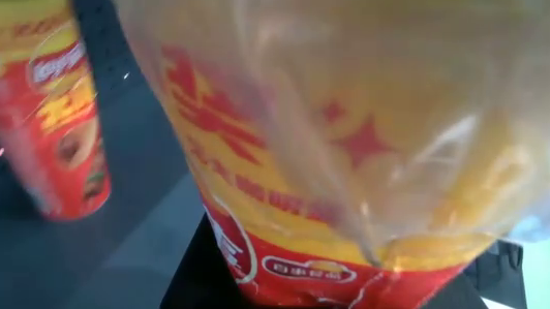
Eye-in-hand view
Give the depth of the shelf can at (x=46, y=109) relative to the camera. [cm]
23.5 cm
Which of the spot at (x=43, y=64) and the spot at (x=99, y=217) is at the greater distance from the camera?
the spot at (x=99, y=217)
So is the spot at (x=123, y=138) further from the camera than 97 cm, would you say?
no
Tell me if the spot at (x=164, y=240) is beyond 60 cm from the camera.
no
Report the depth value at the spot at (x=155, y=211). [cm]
34.7 cm
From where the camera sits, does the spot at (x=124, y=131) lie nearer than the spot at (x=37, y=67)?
no
